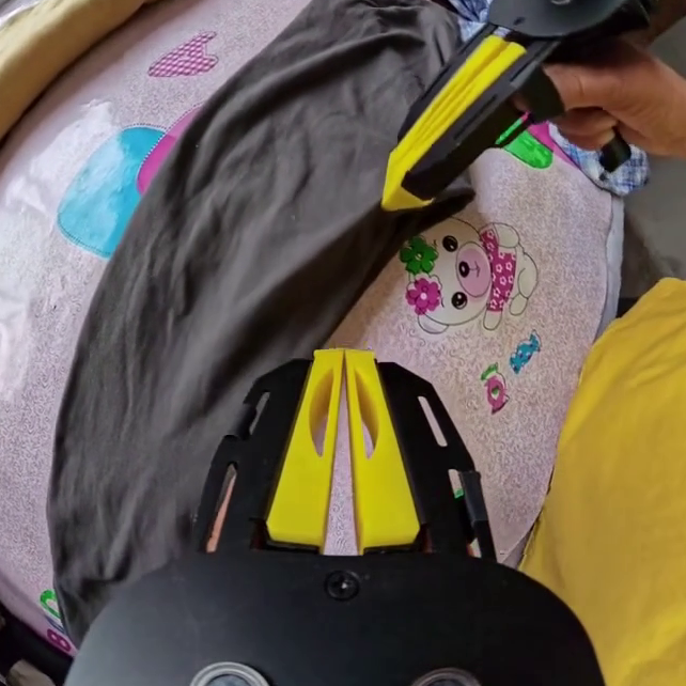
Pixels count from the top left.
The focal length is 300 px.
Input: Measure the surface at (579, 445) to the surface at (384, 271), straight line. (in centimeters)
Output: About 24 centimeters
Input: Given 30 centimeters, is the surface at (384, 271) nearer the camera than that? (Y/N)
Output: Y
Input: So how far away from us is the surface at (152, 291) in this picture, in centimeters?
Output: About 19 centimeters
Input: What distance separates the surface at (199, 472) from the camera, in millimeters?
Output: About 183 millimeters
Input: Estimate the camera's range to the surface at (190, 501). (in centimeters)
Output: About 18 centimeters
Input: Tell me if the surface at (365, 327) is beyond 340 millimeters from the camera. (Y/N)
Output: N
